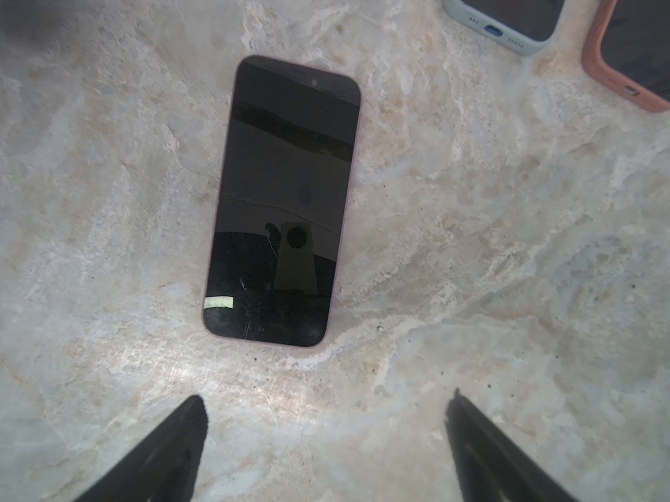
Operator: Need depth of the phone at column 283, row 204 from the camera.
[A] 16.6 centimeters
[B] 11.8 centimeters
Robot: A
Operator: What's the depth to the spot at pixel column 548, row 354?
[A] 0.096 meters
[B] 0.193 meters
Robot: B
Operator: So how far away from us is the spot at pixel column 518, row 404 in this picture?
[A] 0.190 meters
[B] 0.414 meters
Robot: A
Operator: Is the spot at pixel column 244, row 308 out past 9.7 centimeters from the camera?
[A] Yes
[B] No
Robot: A
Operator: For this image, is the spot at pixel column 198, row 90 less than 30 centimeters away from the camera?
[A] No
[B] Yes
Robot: B
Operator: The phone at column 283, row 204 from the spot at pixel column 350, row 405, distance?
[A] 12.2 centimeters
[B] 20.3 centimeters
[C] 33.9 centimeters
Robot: A
